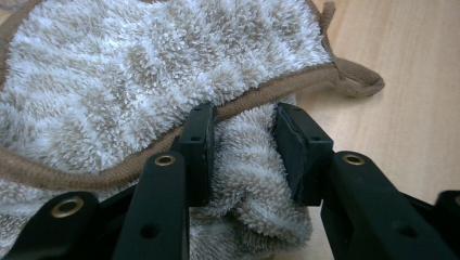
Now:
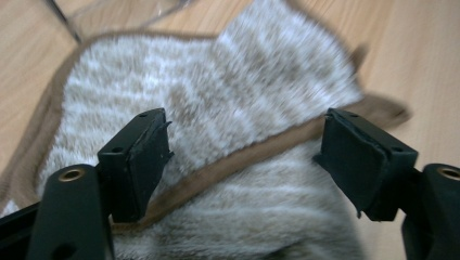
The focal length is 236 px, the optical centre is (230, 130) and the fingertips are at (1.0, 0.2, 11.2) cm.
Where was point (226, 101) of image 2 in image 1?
[189, 62]
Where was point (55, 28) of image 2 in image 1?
out of view
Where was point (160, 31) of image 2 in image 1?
out of view
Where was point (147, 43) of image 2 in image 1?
[106, 2]
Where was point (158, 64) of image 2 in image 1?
[119, 25]
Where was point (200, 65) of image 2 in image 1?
[159, 24]
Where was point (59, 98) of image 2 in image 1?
[3, 54]
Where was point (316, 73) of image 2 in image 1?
[280, 31]
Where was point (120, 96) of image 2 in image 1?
[76, 58]
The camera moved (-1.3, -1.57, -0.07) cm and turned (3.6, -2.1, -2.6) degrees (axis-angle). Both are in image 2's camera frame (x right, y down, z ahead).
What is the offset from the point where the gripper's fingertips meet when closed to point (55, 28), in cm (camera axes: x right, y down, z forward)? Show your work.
Same point in image 1: out of view, so can't triangulate
Estimated depth ≈ 17.0 cm
Right of the camera = (x - centre x) × depth / focal length = (55 - 230) × 17.0 / 236 = -12.6 cm
Down from the camera = (y - centre y) × depth / focal length = (28 - 130) × 17.0 / 236 = -7.3 cm
Offset = (right, down, depth) - fingertips = (-12.6, -7.3, 17.0) - (1.0, 0.2, 11.2) = (-13.6, -7.5, 5.8) cm
If I closed now, would that point be between the fingertips? no
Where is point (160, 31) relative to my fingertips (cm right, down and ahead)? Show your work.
Same point in image 1: out of view, so can't triangulate
Estimated depth ≈ 14.4 cm
Right of the camera = (x - centre x) × depth / focal length = (160 - 230) × 14.4 / 236 = -4.3 cm
Down from the camera = (y - centre y) × depth / focal length = (31 - 130) × 14.4 / 236 = -6.0 cm
Offset = (right, down, depth) - fingertips = (-4.3, -6.0, 14.4) - (1.0, 0.2, 11.2) = (-5.3, -6.2, 3.2) cm
If I closed now, would that point be between the fingertips? no
